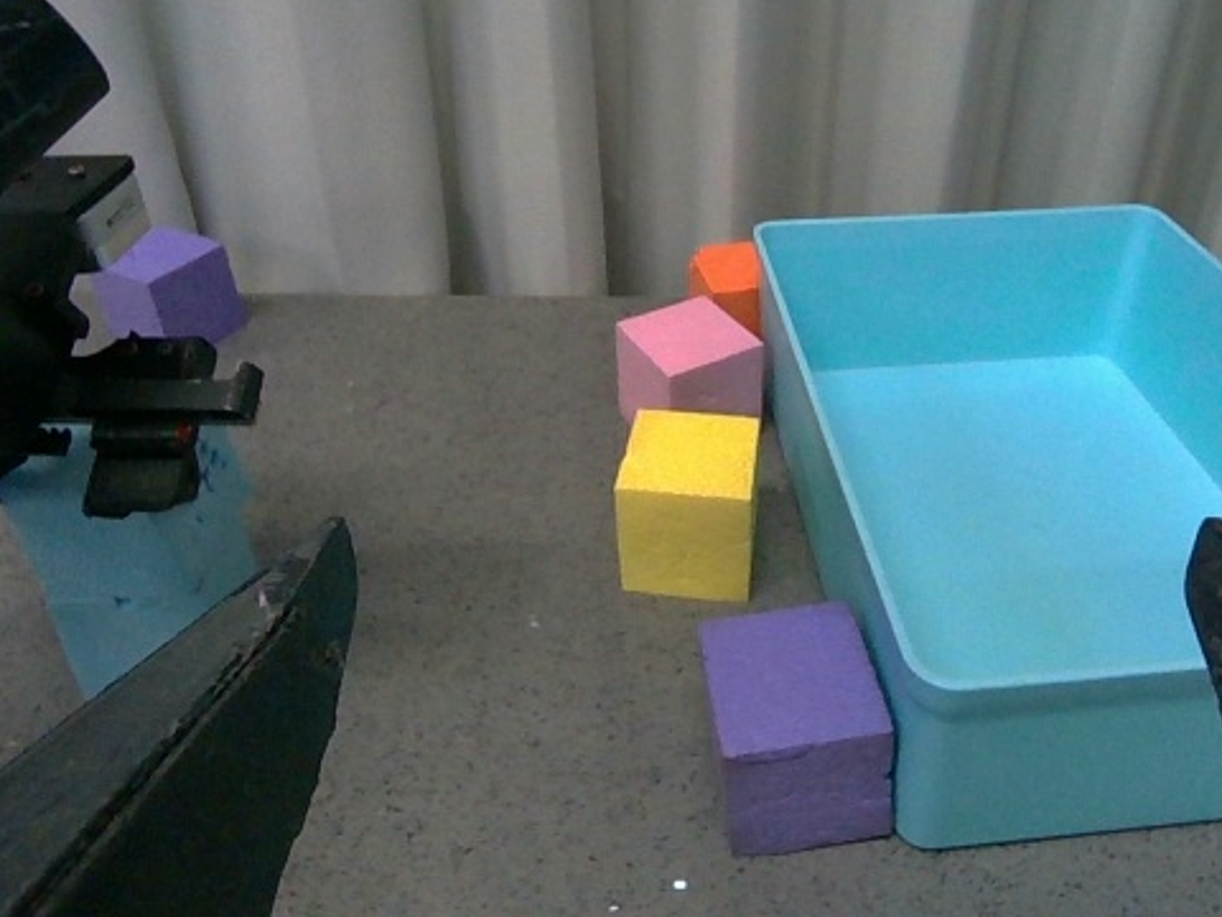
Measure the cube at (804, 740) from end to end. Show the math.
Physical size ≈ 8.1 cm
Opposite edges: (785, 609), (819, 843)
Size in the image = √((819 − 785)² + (843 − 609)²) = 236 px
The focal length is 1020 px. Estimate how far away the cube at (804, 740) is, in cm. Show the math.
Distance = focal length × physical size / size in the image = 1020 × 8.1 / 236 = 35.0 cm
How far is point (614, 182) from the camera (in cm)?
71.4
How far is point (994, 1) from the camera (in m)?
0.63
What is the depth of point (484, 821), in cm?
37.2
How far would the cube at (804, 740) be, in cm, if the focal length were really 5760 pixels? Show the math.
Distance = focal length × physical size / size in the image = 5760 × 8.1 / 236 = 197.7 cm
